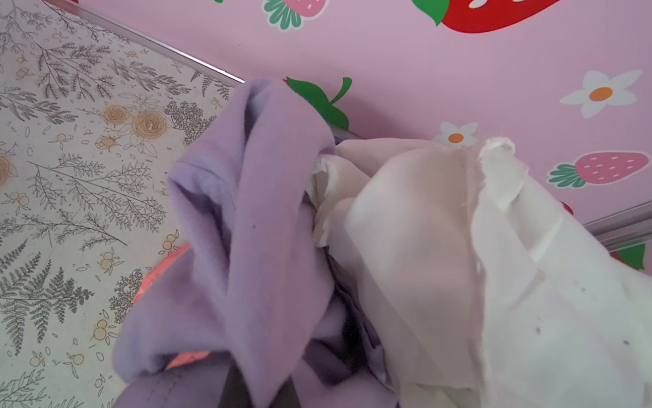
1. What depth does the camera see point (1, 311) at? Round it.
About 26 centimetres.
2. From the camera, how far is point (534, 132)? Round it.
About 48 centimetres.
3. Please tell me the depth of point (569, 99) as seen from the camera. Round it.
About 44 centimetres.
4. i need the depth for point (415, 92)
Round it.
About 46 centimetres.
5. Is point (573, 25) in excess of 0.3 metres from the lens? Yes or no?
Yes.
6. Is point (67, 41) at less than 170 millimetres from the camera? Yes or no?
No.
